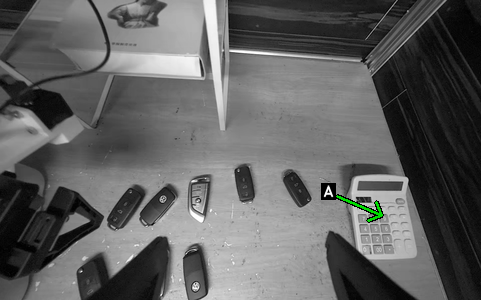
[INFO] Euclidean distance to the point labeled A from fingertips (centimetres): 35.8
